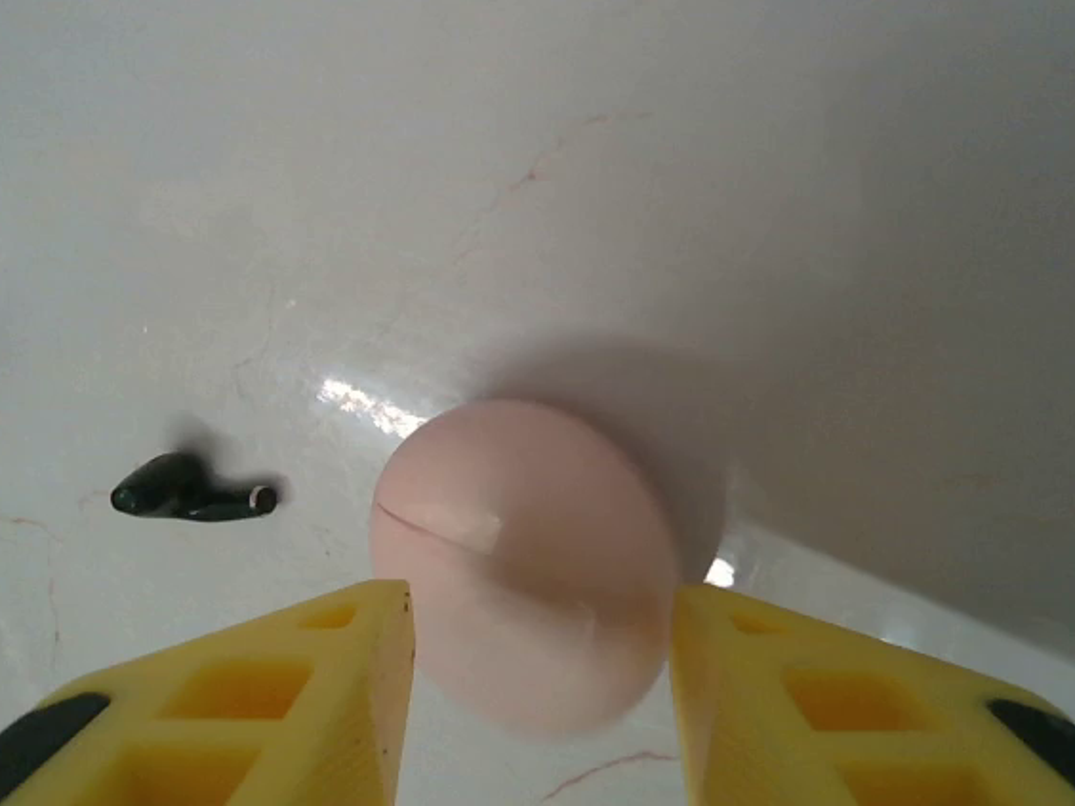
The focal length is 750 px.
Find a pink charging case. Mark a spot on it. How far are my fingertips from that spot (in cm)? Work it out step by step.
Where the fingertips would meet: at (542, 616), depth ~ 9.4 cm
Pink charging case: at (527, 561), depth ~ 9.8 cm
Forward = object depth - fingertip depth = 9.8 - 9.4 = 0.4 cm
Right of the fingertips ~ -0.2 cm
Down from the fingertips ~ -0.6 cm
Straight-line distance = sqrt(forward**2 + right**2 + down**2) = sqrt(0.4**2 + (-0.2)**2 + (-0.6)**2) = 0.7 cm
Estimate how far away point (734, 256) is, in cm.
9.7
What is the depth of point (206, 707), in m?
0.07
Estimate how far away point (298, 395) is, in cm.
13.9
